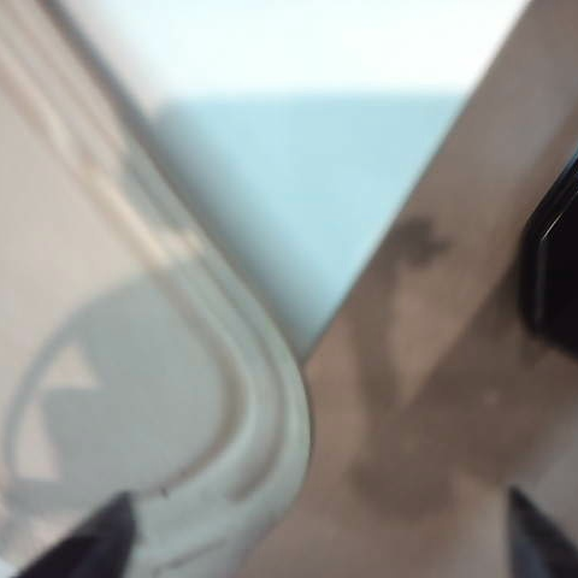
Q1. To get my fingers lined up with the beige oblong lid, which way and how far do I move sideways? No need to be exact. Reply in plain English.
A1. Looks like 5 centimetres left.

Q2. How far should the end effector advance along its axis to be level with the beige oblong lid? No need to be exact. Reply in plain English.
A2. Around 5 centimetres forward.

